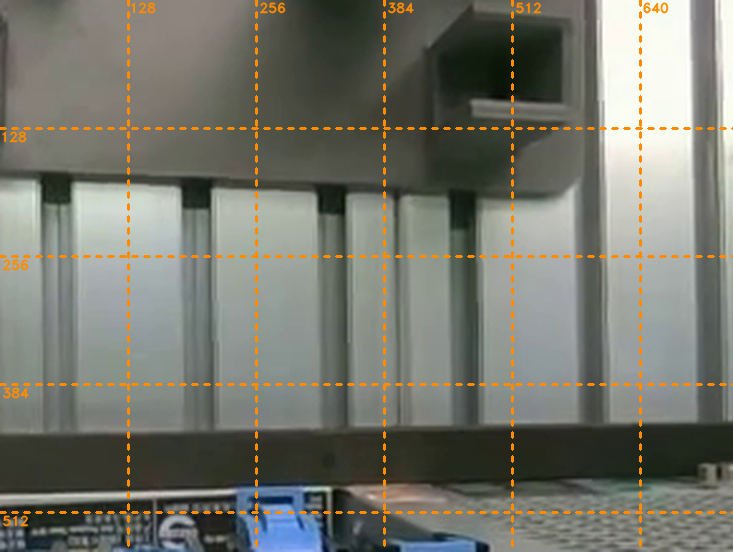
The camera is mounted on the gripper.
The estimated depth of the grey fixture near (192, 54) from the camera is 28.8 cm.
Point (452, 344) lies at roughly 30.1 cm from the camera.
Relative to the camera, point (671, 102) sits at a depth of 32.8 cm.
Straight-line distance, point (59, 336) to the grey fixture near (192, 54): 8.9 cm.
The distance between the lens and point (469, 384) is 30.0 cm.
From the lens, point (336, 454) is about 27.1 cm away.
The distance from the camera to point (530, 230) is 31.1 cm.
